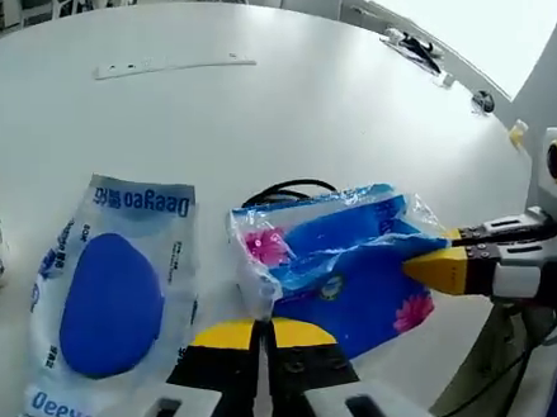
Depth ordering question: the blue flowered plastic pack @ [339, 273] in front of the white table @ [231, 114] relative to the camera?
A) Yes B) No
A
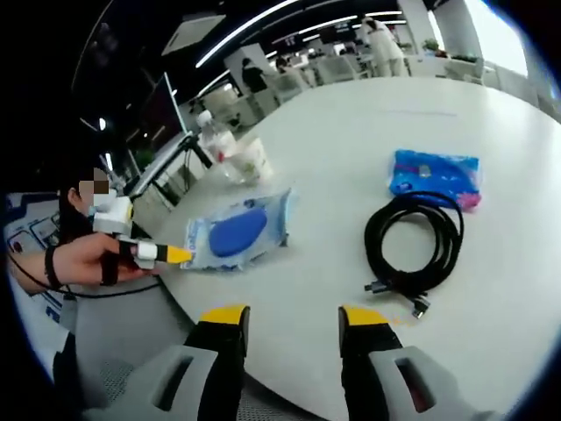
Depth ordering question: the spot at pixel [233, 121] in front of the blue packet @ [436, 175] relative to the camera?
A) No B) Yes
A
